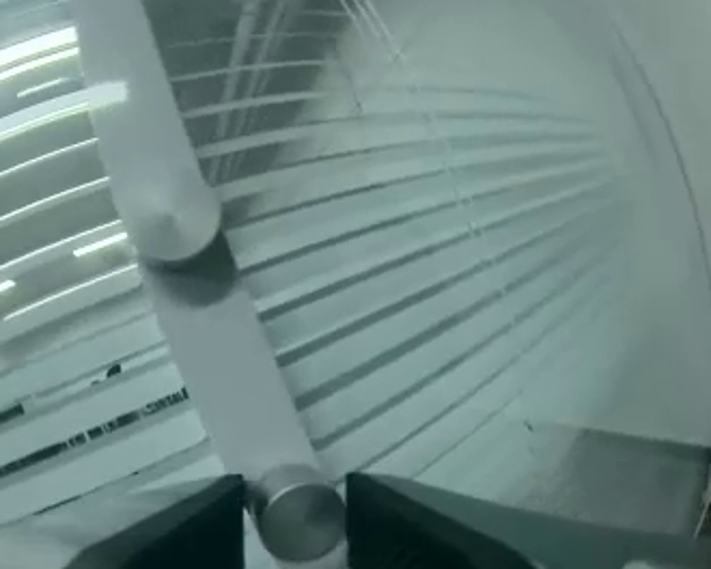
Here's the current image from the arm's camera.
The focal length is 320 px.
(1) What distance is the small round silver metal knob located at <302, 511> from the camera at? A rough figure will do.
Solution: Estimated at 0.10 metres.
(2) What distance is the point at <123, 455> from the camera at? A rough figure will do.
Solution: Estimated at 0.09 metres.
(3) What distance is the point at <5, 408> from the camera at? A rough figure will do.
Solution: Estimated at 0.07 metres.
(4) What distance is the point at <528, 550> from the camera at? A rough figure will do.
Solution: Estimated at 0.04 metres.
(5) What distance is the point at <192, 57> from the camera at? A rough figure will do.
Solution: Estimated at 0.13 metres.
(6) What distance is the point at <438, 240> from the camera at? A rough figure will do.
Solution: Estimated at 0.19 metres.
